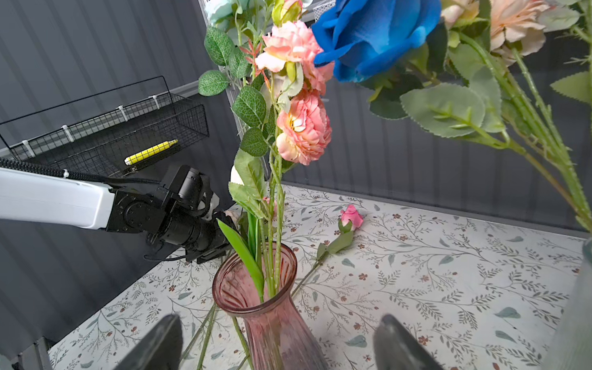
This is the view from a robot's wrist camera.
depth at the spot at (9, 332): 55.5 centimetres
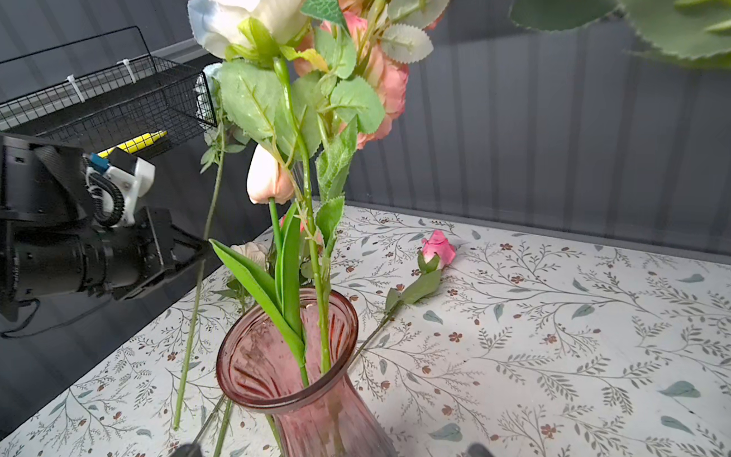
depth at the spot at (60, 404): 53.1 centimetres
